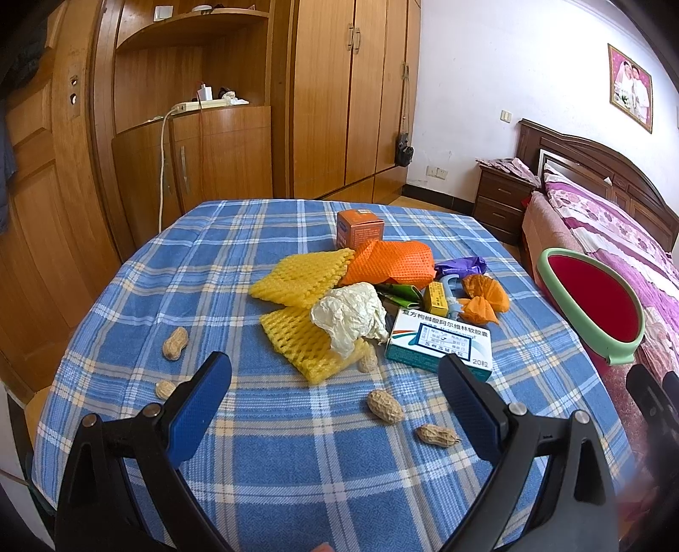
From the viewpoint, the spot at column 427, row 257 is farther than the spot at column 265, row 463 by approximately 109 mm.
From the viewpoint, the spot at column 462, row 192 is farther than the spot at column 291, row 262 by approximately 1714 mm.
From the viewpoint, the spot at column 153, row 310 is farther than the spot at column 365, row 384 by approximately 40 mm.
